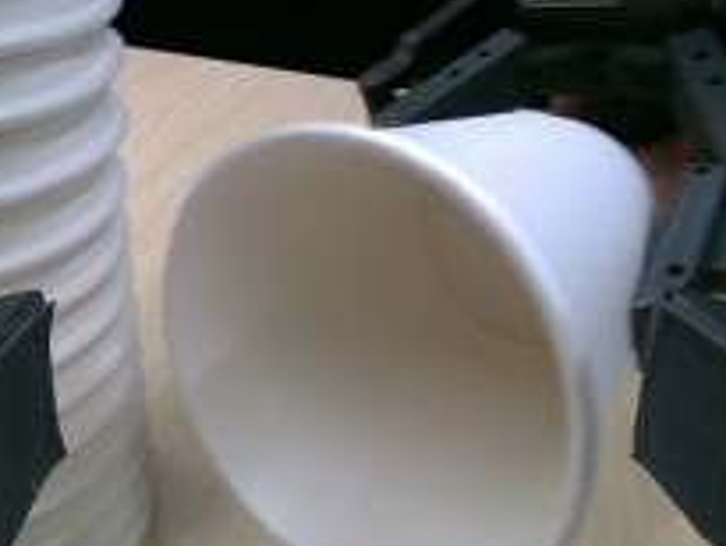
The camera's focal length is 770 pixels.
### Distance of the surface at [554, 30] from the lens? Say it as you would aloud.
two hundred fourteen millimetres

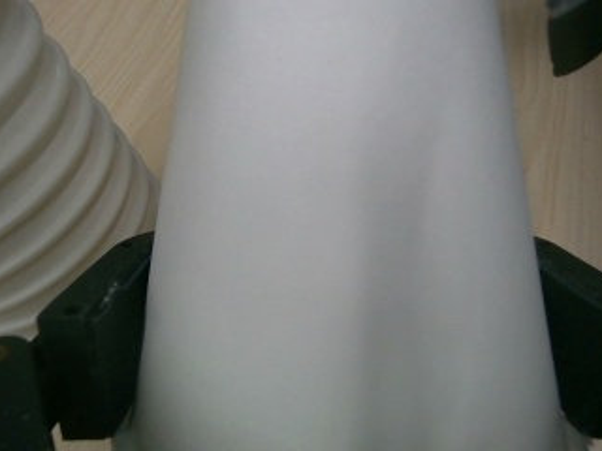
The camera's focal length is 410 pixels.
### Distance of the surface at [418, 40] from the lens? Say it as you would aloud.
sixty millimetres

